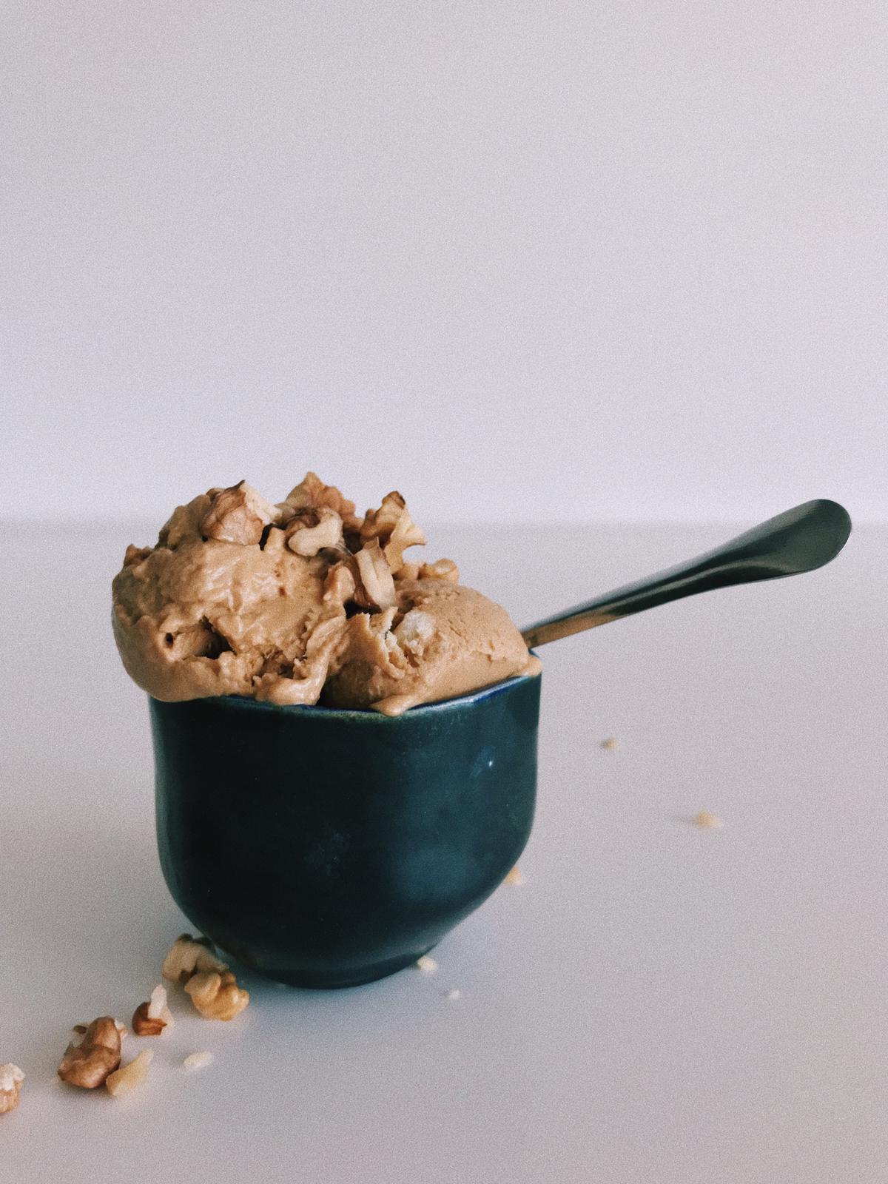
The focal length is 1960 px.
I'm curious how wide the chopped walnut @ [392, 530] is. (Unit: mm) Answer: About 13 mm.
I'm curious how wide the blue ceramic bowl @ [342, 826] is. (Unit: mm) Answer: About 82 mm.
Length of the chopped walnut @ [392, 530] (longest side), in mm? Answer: About 18 mm.
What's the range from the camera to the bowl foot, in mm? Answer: About 443 mm.
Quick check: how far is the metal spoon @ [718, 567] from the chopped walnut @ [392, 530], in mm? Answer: About 77 mm.
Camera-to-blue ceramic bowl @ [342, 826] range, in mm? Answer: About 418 mm.
